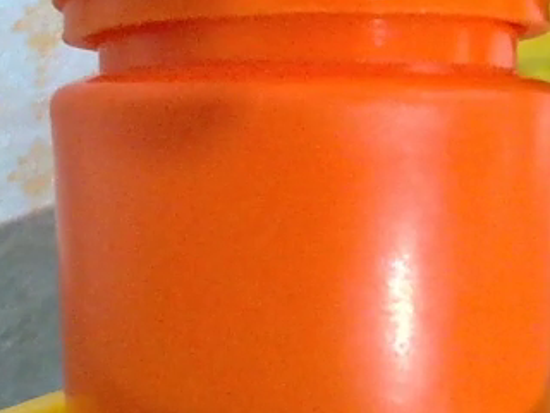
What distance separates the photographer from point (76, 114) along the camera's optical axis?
0.057 meters

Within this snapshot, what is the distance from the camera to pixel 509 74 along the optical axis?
0.059 m

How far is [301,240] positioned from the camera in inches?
1.99

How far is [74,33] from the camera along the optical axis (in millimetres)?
63

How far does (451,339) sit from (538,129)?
1.9 cm

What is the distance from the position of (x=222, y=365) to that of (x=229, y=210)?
0.012 metres

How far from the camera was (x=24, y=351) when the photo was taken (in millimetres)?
432

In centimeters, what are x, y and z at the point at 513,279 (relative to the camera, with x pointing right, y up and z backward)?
(2.0, -0.6, -5.6)

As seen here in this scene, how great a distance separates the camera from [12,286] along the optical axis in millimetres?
490

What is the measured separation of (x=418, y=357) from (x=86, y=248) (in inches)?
1.14

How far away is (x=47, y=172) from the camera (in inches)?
23.57

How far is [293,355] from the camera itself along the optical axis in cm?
5.2

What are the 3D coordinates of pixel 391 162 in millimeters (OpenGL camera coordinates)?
(9, 3, -50)

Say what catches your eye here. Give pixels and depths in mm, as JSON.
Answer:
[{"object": "orange bottle", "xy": [303, 245], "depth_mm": 51}]
